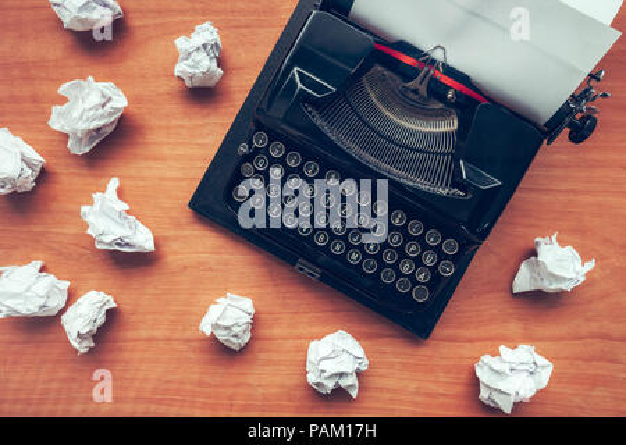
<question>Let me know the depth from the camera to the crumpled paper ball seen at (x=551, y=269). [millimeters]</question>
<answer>646 mm</answer>
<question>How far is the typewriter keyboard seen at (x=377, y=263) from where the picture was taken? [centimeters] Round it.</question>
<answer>64 cm</answer>
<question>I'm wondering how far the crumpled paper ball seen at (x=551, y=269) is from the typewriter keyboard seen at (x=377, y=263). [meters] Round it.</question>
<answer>0.17 m</answer>
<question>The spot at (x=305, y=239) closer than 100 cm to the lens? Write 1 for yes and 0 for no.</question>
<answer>1</answer>
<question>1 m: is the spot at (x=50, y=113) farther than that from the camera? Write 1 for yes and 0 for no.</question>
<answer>0</answer>
